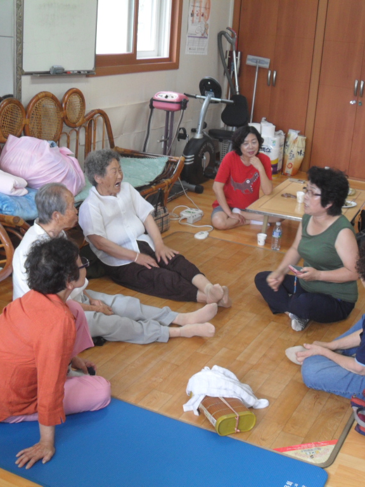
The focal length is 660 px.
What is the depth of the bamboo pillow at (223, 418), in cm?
272.5
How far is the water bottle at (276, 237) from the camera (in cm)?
478.7
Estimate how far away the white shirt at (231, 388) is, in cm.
284.7
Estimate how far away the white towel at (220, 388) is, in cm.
284.7
